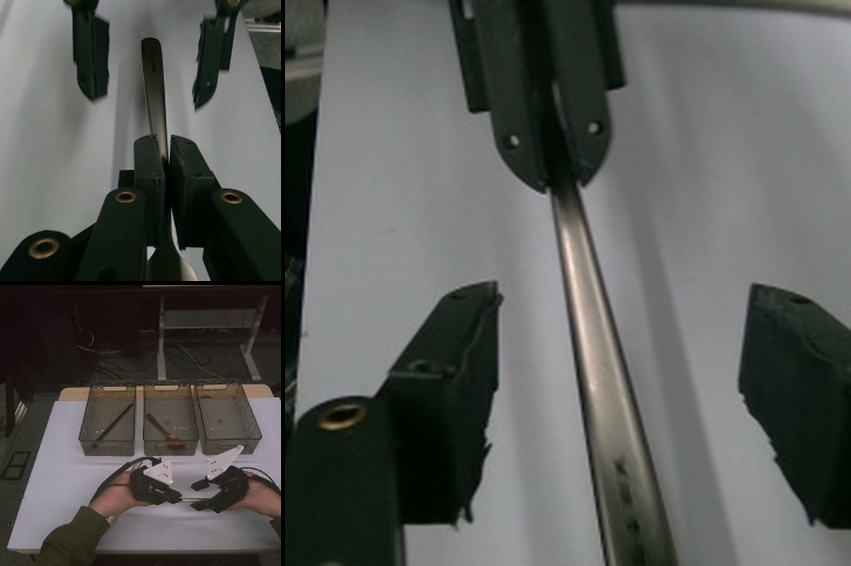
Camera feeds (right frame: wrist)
### How far does the camera sit from point [317, 253]? A rough figure will do.
18 cm

### camera to the handle at [601, 392] distance pls
A rough figure will do.
10 cm

### Find the distance between point [731, 193] and the camera. A rough figure will do.
18 cm

### Length of the straight line joining the handle at [601, 392] and point [317, 253]? A rough figure will do.
13 cm

### Along the viewing direction, how far away is point [446, 105]? A rough figure will do.
21 cm

### What's the camera depth reading for point [371, 302]? A rough figure will do.
17 cm

### how far apart point [805, 166] and point [407, 108]
A rough figure will do.
15 cm

